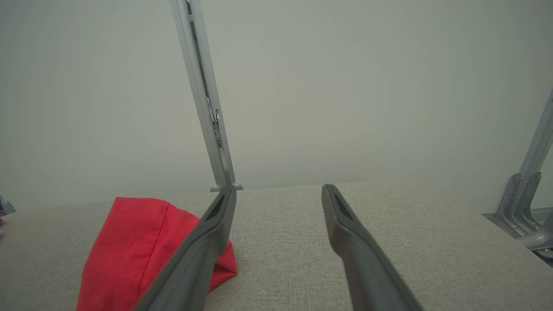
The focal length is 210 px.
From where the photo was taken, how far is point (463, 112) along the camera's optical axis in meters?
0.599

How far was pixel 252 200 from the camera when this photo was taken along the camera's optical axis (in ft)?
1.346

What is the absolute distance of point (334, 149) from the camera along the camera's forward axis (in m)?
0.682

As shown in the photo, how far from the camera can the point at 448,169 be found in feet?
2.212

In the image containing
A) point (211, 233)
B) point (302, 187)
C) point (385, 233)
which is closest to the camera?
point (211, 233)

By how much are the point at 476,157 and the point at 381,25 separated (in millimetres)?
505

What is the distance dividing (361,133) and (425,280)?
0.499 meters

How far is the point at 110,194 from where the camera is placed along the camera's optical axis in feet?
2.593

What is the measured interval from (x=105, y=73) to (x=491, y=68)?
1.092m

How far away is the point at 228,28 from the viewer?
567mm

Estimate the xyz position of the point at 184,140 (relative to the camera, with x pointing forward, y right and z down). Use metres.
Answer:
(0.694, -0.297, -0.103)

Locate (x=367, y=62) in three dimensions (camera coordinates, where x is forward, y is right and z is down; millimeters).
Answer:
(573, 250, -296)

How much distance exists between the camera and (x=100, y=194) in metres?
0.795

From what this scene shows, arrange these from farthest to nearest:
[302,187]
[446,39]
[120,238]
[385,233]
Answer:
1. [446,39]
2. [302,187]
3. [385,233]
4. [120,238]

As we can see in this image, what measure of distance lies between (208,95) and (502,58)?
824 mm

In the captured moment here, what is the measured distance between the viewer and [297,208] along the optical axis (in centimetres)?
37.1

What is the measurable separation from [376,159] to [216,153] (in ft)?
1.728

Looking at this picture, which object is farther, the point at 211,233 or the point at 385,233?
the point at 385,233

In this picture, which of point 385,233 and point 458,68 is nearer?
point 385,233

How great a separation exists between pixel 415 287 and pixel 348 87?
532mm

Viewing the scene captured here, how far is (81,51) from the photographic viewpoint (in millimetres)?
591

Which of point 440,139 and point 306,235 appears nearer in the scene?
point 306,235

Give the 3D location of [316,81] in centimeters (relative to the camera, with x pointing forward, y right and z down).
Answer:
(60.4, 11.6, -25.7)
